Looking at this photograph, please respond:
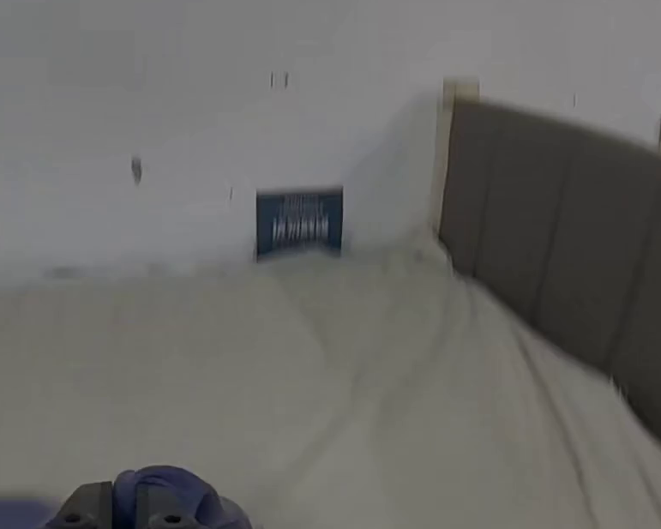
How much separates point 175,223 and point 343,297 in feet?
1.179

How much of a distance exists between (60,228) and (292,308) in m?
0.476

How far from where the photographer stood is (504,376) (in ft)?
1.901

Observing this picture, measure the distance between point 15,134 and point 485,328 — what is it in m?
0.841

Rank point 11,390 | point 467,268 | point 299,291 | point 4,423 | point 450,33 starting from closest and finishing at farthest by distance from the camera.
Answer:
point 4,423, point 11,390, point 299,291, point 467,268, point 450,33

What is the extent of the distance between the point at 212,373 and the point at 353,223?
0.540m

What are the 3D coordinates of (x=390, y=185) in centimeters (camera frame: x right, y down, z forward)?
(12.9, -16.0, 102.0)

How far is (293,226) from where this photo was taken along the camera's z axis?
97.9cm

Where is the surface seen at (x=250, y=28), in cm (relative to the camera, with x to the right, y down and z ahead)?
(-11.6, -42.3, 81.2)

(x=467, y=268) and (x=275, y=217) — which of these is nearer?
(x=467, y=268)

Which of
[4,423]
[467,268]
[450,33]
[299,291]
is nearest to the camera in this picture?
[4,423]

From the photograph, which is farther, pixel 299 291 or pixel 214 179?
pixel 214 179

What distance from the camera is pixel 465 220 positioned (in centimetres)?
86.9

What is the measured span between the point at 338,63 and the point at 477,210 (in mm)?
365

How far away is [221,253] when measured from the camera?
0.950 metres

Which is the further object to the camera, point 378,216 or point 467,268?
point 378,216

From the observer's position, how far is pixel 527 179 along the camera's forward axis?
27.91 inches

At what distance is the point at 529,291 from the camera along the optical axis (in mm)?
706

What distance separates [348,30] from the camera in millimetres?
873

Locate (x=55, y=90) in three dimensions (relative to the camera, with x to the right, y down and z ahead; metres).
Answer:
(-0.462, -0.320, 0.724)

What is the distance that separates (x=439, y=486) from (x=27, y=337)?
0.559 m

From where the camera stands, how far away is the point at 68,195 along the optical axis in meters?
0.801

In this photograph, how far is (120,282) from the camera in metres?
0.772
